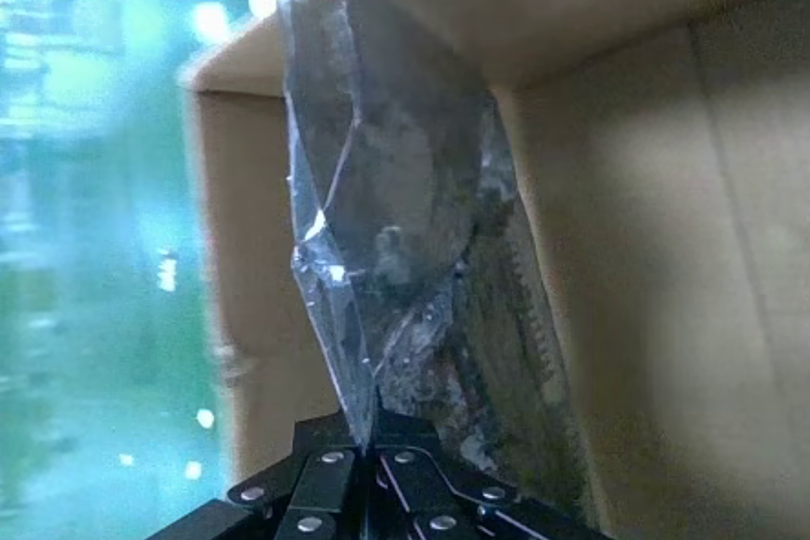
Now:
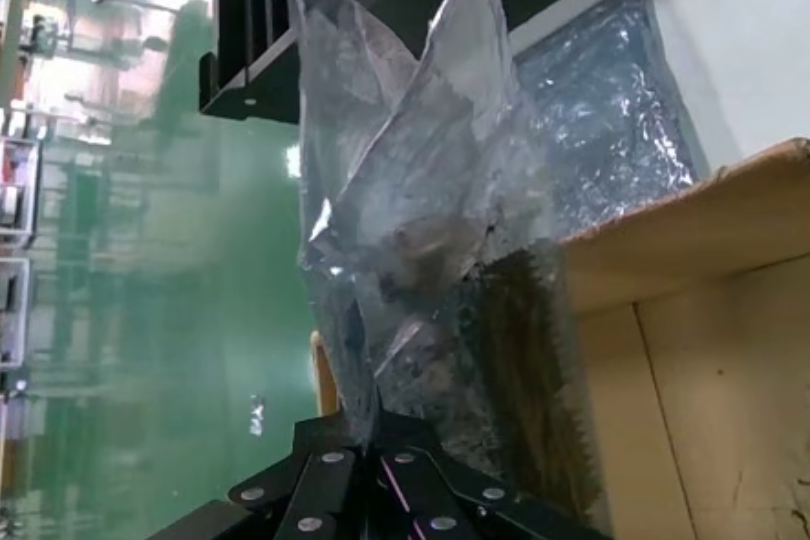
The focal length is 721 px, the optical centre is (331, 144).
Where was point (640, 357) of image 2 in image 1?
[692, 103]
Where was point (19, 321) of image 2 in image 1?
out of view
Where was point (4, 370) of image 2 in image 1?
out of view
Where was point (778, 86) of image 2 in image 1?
out of view
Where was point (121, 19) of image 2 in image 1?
out of view
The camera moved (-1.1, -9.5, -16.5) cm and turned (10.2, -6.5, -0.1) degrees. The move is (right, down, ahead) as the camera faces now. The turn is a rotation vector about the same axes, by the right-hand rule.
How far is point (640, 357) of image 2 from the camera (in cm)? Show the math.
In image 1: (692, 103)
Lens distortion: small
With the camera's turn undone = (692, 103) rotated by (-10.2, 6.5, 0.1) degrees = (804, 234)
Disparity in x = 804 − 640 = 164 px
Pixels from centre = 804 − 331 = 473 px
Depth = (focal length × move right − pixels from centre × move ahead) / disparity = (721 × (-1.1) − 473 × (-16.5)) / 164 = (-793.1 − (-7804.5)) / 164 = 7011.4 / 164 = 42.8 cm
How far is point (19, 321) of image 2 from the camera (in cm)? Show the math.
In image 1: out of view, so can't triangulate
Depth by eye ≈ 610.8 cm
